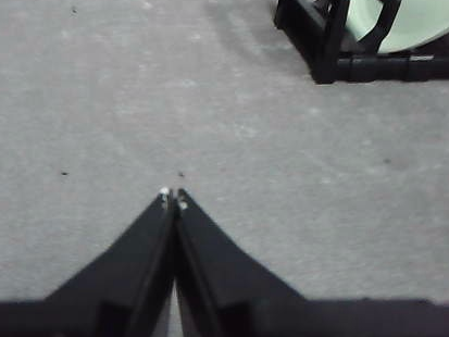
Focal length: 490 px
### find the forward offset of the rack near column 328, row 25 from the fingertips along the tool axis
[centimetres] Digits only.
28.9

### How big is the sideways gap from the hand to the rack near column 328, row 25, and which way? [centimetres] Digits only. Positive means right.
12.8

